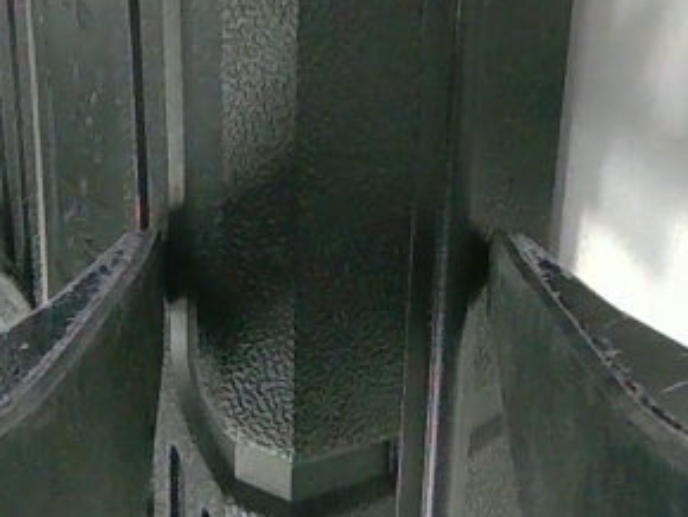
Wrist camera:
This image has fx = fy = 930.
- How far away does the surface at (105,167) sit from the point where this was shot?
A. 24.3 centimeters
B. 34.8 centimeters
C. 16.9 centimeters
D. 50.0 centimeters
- C
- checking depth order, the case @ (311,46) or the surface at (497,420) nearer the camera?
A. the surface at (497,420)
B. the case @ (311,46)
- B
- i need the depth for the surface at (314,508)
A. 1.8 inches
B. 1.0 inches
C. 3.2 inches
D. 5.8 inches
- D
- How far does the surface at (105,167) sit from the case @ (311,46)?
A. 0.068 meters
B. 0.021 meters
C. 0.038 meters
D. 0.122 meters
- A
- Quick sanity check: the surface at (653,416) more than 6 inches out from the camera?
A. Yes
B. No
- B
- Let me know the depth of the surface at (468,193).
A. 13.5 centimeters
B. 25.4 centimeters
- A
